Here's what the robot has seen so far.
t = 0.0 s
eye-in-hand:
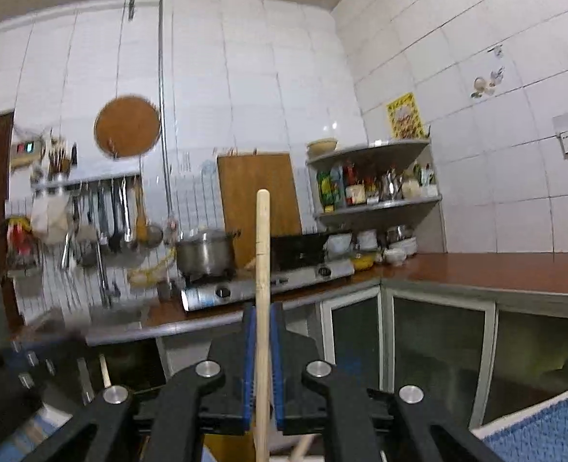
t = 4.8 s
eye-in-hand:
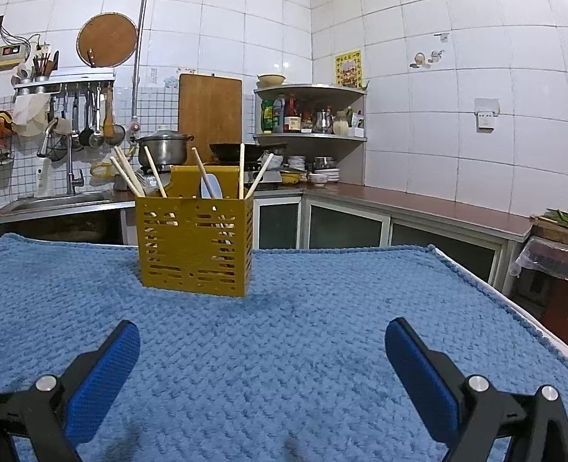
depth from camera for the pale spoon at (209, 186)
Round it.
Looks like 41cm.
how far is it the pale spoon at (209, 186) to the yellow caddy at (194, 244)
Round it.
Close to 9cm.
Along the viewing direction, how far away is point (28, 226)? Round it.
It's about 87cm away.
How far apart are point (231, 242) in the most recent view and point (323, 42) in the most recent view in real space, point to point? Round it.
About 223cm.
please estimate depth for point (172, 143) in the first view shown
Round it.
About 145cm.
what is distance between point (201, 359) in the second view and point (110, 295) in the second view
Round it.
About 19cm, straight-line.
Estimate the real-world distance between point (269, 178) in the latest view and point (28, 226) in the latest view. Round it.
It's about 116cm.
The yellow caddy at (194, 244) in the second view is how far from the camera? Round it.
Depth: 37cm.
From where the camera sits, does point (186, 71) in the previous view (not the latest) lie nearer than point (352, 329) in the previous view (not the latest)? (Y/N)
N.
